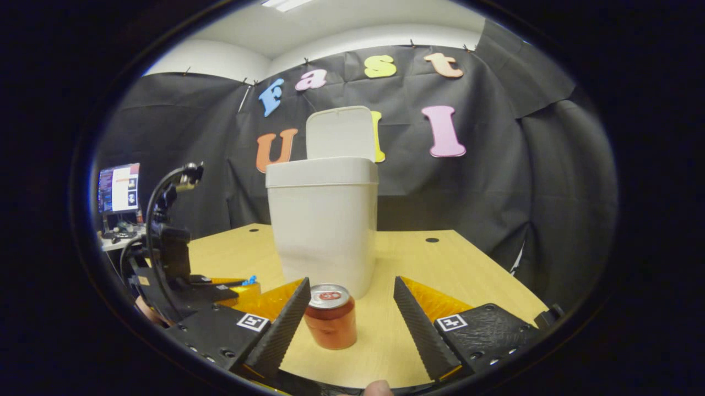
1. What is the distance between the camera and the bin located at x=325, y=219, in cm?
27.5 centimetres.
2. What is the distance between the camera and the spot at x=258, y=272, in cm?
39.0 centimetres.
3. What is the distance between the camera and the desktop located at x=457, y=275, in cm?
34.6 centimetres.
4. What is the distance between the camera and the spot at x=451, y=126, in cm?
62.3 centimetres.
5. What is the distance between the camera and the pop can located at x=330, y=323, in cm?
14.4 centimetres.
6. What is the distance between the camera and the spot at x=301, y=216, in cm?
28.2 centimetres.
